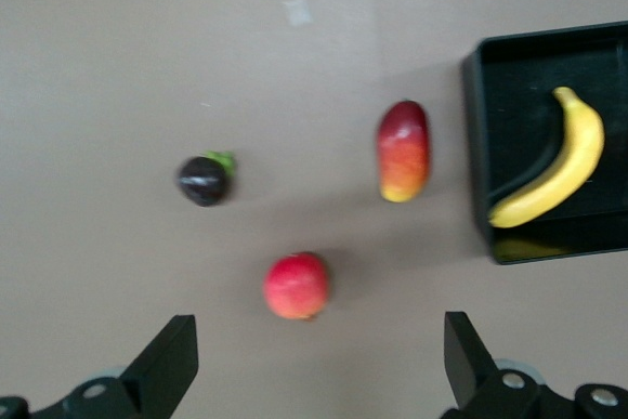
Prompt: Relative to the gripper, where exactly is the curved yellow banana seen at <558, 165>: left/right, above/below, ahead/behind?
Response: 26.8 cm to the right, 2.9 cm up, 35.9 cm forward

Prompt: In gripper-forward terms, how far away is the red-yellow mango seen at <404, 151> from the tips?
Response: 32.1 cm

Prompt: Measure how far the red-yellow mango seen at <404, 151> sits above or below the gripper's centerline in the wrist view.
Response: 4.9 cm up

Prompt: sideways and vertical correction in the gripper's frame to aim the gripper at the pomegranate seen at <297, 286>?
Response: 5.2 cm to the left, 11.0 cm down

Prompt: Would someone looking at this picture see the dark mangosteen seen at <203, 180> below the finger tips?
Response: no

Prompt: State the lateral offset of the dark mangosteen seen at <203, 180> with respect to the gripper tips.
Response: 16.0 cm to the left

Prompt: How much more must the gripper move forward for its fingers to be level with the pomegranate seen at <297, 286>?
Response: 32.0 cm

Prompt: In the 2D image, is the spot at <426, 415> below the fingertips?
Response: yes

